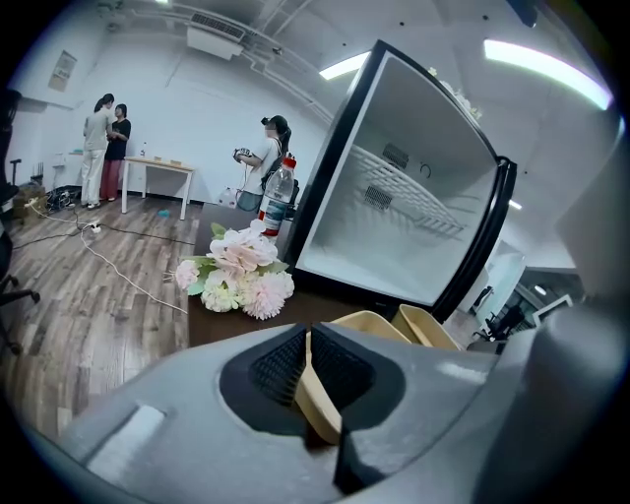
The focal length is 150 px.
Prompt: What's the distance from my viewpoint to the spot at pixel 420,292 in m?
Response: Its depth is about 0.342 m.

Prompt: The spot at pixel 341,173 is how far from the camera in m?
Response: Looks like 0.387 m.

Prompt: camera to the spot at pixel 309,208 distance pls
Answer in m.
Response: The camera is 0.211 m from the spot at pixel 309,208.

